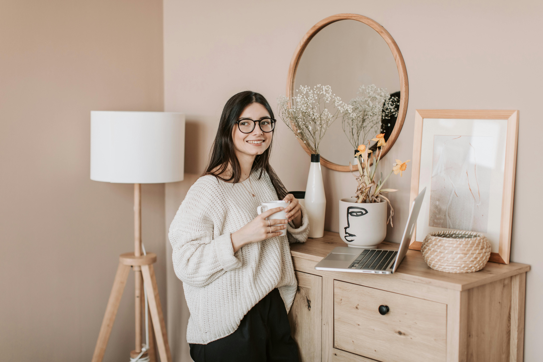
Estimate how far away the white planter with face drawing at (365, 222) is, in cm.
157.8
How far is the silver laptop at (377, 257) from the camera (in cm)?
135.5
